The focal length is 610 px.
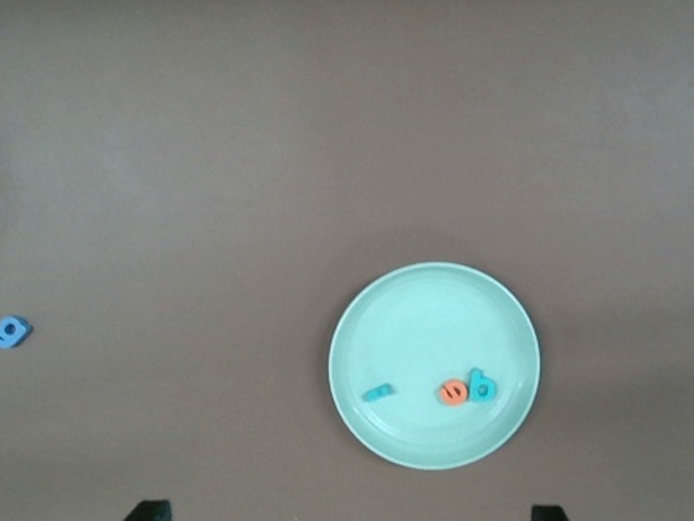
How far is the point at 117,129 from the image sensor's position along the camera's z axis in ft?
1.935

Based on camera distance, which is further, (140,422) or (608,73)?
(140,422)

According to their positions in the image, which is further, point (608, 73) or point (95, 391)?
point (95, 391)

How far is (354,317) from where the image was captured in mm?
571

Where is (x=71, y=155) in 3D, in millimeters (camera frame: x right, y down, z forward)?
(-255, -97, 593)

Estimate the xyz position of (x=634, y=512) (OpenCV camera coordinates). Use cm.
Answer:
(29.4, 25.7, 58.3)

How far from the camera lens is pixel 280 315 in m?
0.592

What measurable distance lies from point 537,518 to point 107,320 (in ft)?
1.783

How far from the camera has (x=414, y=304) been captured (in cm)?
58.1

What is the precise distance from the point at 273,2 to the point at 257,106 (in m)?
0.094

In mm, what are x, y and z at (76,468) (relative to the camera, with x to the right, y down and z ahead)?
(-268, 207, 613)

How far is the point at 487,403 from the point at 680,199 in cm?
27.2

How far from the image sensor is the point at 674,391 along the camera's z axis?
57.4 centimetres

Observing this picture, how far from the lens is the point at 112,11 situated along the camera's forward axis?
583mm

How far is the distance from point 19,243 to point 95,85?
165mm

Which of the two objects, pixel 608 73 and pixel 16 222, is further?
pixel 16 222

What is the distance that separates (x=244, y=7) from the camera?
1.890 ft

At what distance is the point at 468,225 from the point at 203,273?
25.6 cm

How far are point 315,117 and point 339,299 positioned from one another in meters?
0.172

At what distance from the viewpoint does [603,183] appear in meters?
0.567

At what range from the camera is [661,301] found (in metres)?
0.570
